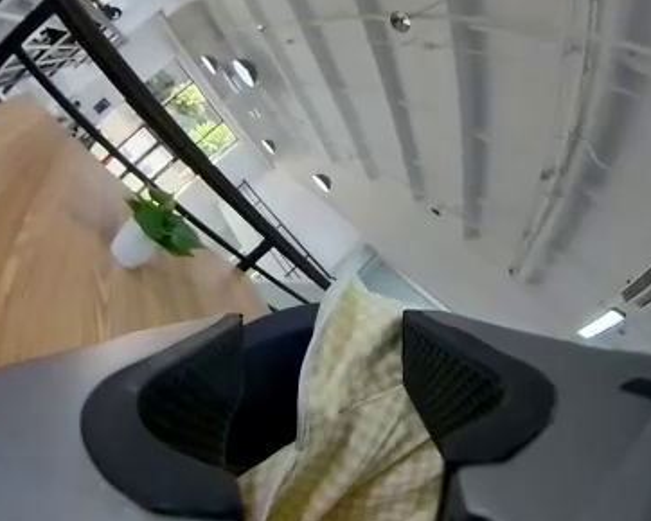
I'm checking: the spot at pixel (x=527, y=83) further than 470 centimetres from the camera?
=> no
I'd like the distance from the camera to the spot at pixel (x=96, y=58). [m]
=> around 0.553 metres
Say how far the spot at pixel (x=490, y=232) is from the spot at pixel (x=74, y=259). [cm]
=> around 549.9 centimetres
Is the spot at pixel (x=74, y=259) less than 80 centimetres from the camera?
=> yes
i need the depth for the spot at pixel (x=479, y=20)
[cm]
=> around 170.7 centimetres
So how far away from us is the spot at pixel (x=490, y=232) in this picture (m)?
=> around 4.632 metres
